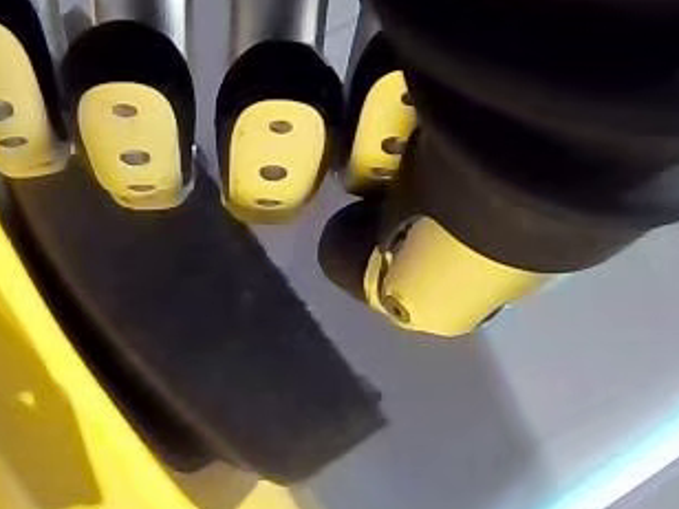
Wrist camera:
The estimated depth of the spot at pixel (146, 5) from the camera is 12.0 centimetres.
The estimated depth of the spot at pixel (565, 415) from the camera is 82.8 centimetres.
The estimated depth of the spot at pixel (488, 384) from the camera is 81.1 centimetres.
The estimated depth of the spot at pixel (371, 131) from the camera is 10.4 centimetres.
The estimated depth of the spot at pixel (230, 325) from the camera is 17.6 centimetres.
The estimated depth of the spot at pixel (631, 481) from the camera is 84.9 centimetres.
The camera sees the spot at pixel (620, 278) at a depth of 83.5 centimetres.
